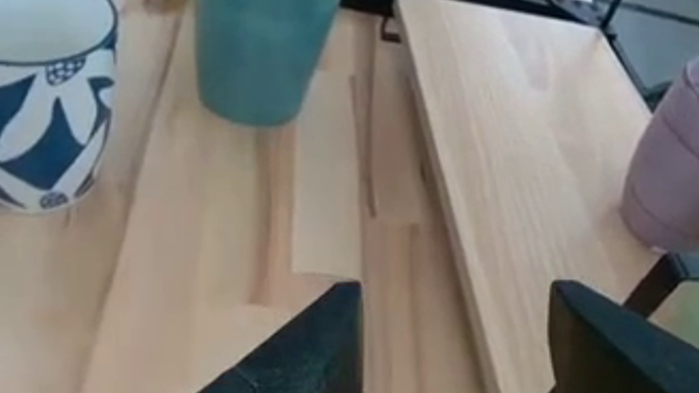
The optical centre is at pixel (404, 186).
(1) position of the white patterned mug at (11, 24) wrt camera, x right, y down, z forward, units cm?
Solution: (-19.9, -8.4, 35.3)
